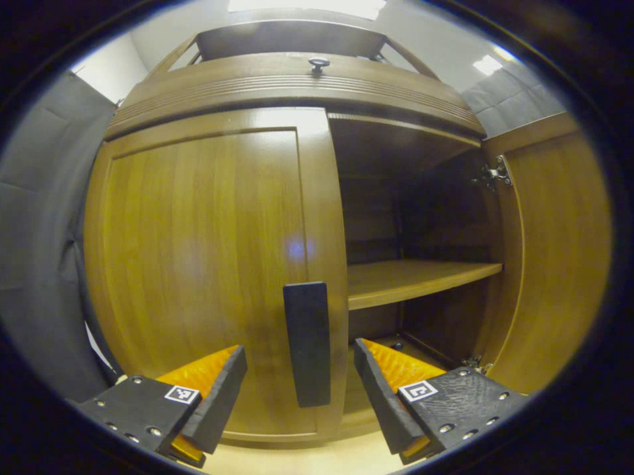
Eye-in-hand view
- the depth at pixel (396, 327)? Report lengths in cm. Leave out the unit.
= 58.6
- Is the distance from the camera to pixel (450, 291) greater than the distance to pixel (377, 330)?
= nope
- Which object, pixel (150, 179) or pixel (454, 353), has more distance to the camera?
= pixel (454, 353)
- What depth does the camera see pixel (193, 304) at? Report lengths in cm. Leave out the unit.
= 15.4
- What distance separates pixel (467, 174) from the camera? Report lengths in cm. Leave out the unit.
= 30.4
